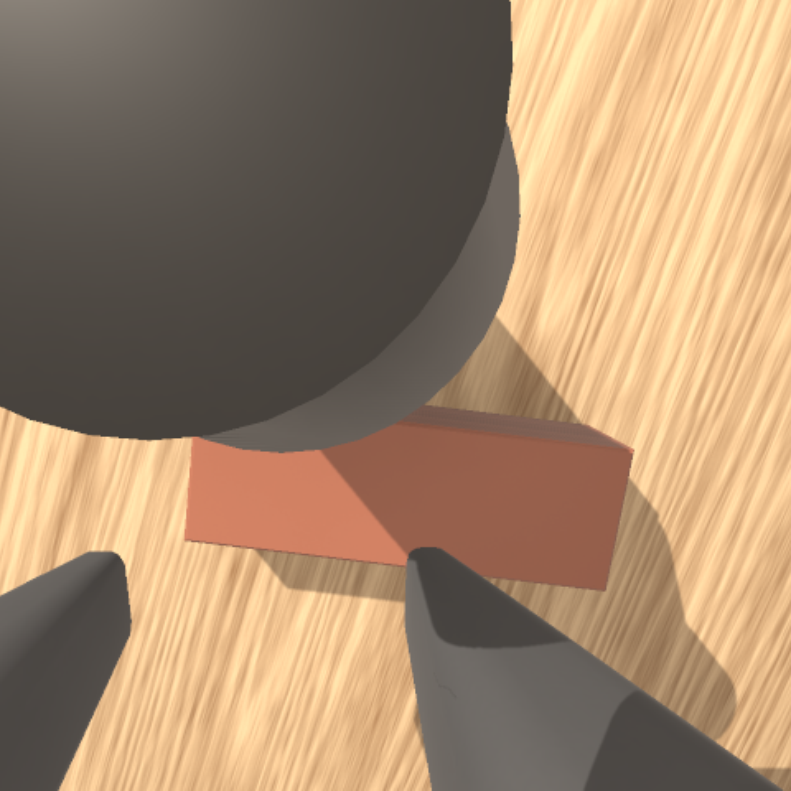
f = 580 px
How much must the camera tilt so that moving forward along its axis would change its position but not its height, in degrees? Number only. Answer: 80
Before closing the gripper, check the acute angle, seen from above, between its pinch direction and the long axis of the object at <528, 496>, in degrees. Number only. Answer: 7
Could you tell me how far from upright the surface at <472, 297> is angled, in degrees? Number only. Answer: 26
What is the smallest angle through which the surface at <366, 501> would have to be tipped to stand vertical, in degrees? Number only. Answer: 90
